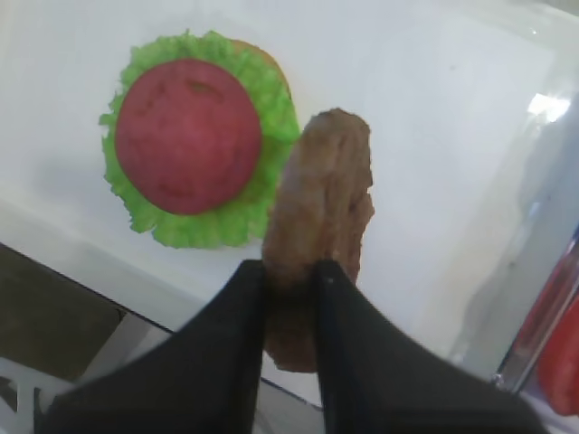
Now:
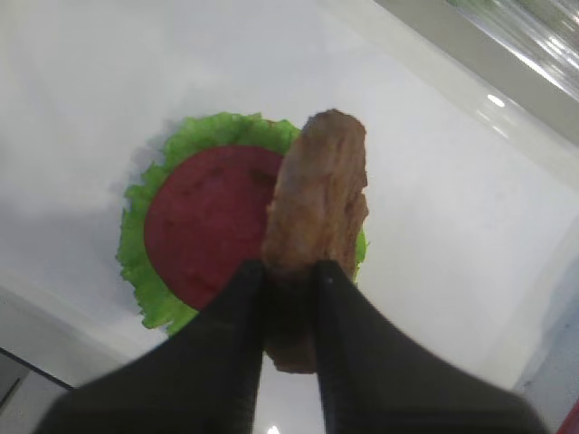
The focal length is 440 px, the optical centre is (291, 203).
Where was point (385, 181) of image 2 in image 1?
[331, 75]
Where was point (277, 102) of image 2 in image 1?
[218, 21]
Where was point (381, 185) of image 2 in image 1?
[327, 81]
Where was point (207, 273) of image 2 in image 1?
[170, 179]
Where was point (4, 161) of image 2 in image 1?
[24, 116]
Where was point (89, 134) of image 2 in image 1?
[77, 82]
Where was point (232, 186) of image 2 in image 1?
[175, 100]
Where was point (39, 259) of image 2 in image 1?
[60, 189]
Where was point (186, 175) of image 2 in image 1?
[138, 97]
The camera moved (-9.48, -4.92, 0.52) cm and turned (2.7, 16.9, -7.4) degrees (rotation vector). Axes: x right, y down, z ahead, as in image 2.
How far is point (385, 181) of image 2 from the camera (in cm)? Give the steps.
Same point in image 1: (331, 75)
Lens distortion: small
Without the rotation = (331, 75) rotated by (-2.7, -16.9, 7.4) degrees = (216, 94)
Shift in x = 216 - 385 = -169 px
Pixels from centre = 216 - 291 = -75 px
Depth = (focal length · move right - pixels from centre · move ahead) / shift = (440 · (-9.48) - (-75) · 0.52) / (-169) = (-4171.2 - (-39)) / (-169) = -4132.2 / (-169) = 24.5 cm
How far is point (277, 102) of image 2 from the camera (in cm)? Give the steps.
Same point in image 1: (218, 21)
Lens distortion: small
Without the rotation = (218, 21) rotated by (-2.7, -16.9, 7.4) degrees = (103, 13)
Shift in x = 103 - 277 = -174 px
Pixels from centre = 103 - 291 = -188 px
Depth = (focal length · move right - pixels from centre · move ahead) / shift = (440 · (-9.48) - (-188) · 0.52) / (-174) = (-4171.2 - (-97.76)) / (-174) = -4073.44 / (-174) = 23.4 cm
